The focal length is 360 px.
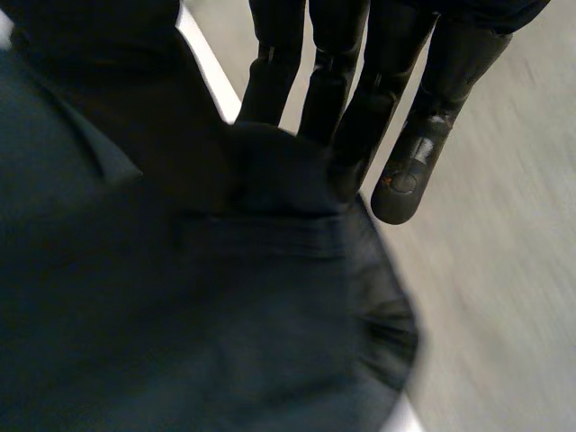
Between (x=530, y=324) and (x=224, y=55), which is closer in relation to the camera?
(x=530, y=324)

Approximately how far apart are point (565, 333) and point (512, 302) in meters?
0.071

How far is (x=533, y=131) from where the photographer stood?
520mm

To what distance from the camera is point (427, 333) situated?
56.9 centimetres

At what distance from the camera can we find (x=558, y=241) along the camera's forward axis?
497 millimetres

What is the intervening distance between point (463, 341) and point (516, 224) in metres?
0.195

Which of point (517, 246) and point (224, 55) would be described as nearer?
point (517, 246)

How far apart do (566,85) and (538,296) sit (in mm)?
305

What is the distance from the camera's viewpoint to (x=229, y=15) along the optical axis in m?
0.810

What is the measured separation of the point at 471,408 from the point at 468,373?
5.1cm

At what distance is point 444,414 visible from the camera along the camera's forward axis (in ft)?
1.802

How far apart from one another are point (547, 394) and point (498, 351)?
7.6 centimetres

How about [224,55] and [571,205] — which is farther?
[224,55]

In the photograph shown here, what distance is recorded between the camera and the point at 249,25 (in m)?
0.780

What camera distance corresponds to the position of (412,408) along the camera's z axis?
0.572 meters

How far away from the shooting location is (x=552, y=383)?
1.604ft

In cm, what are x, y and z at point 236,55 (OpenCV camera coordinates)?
(-10.9, -35.4, 79.3)

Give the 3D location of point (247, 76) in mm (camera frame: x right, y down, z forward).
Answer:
(-81, -300, 774)

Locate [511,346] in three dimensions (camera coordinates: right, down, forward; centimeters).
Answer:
(33.2, 19.5, 51.4)

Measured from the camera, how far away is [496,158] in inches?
21.26

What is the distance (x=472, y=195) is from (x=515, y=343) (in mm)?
225
